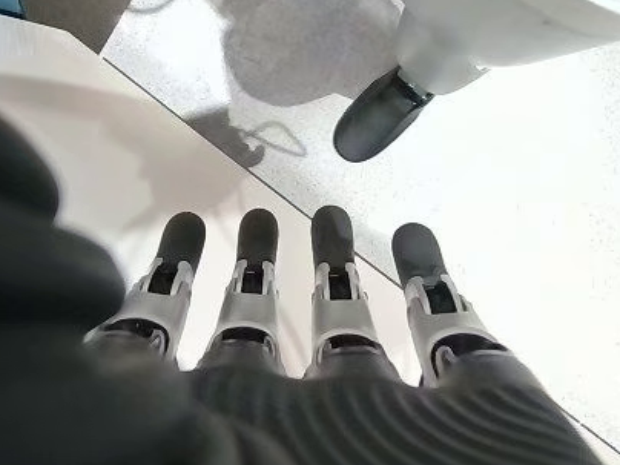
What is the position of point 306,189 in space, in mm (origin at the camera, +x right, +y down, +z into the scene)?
(-6, -55, 584)

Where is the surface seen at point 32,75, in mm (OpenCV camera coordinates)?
(-218, -124, 340)

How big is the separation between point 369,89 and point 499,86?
14.6cm

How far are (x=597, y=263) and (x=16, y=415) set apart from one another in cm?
63.9

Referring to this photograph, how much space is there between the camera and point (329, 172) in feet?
1.895

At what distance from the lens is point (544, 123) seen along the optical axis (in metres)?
0.551

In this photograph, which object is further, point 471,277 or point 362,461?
point 471,277

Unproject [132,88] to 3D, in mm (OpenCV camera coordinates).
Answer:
(-193, -158, 482)

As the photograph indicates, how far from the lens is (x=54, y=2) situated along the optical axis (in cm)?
55.9

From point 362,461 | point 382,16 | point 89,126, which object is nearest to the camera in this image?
point 362,461

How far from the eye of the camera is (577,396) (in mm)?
603

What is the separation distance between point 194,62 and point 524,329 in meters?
0.521

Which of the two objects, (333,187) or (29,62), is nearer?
(29,62)

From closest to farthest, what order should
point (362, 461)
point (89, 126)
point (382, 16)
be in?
point (362, 461) < point (89, 126) < point (382, 16)

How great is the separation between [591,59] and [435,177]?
199 mm

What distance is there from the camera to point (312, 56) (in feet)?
1.814

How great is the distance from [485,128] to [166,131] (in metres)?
0.360

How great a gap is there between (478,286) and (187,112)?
42.0 centimetres

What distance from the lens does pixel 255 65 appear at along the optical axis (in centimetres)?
55.9

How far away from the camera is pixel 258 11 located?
54.7 cm

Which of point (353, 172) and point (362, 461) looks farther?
point (353, 172)

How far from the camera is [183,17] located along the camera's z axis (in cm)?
55.3

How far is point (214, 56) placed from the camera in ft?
1.835
